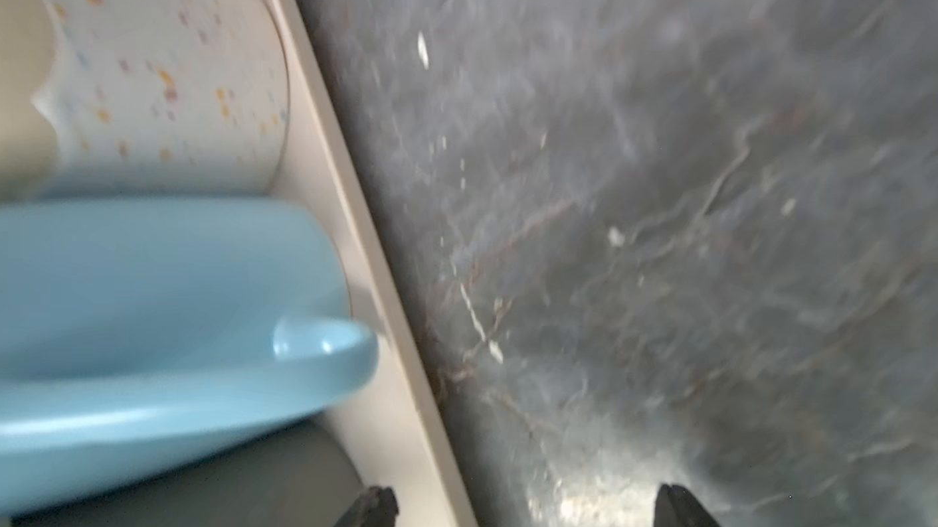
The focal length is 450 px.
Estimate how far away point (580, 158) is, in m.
0.12
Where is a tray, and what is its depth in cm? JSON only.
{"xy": [386, 427], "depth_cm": 15.5}
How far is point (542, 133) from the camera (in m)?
0.12
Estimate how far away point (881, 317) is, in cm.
8.7
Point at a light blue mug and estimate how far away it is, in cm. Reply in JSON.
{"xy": [121, 335], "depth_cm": 10.7}
